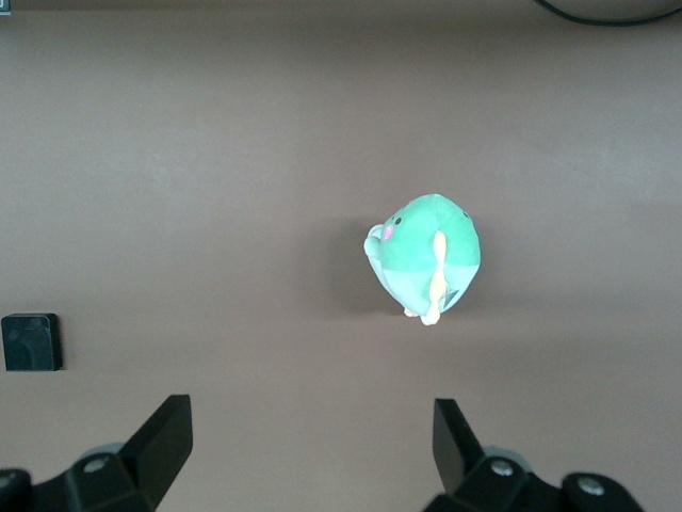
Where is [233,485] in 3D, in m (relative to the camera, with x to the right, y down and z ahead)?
(-0.167, 0.347, 0.622)

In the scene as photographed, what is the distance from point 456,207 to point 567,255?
0.837 feet

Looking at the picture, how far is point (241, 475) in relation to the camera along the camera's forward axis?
2.034 ft

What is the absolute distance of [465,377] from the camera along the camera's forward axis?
593mm

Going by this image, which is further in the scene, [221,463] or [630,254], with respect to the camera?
[221,463]

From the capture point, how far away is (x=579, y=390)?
59.0cm

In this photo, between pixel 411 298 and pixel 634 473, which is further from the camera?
pixel 634 473

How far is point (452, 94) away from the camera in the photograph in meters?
0.554

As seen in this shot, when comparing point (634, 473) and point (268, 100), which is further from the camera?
point (634, 473)

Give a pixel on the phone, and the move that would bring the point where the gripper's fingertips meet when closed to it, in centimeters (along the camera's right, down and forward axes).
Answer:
(31, 341), offset (-44.3, 6.3, 43.0)

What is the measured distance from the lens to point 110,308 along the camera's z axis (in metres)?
0.599

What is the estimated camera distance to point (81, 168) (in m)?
0.579

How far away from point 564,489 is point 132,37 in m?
0.676

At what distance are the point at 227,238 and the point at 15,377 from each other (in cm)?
39.0

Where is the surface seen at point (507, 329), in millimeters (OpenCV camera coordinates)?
(233, 101, 584)

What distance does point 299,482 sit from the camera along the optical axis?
0.618 m

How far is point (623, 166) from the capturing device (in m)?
0.557

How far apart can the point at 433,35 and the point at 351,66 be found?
0.116 m
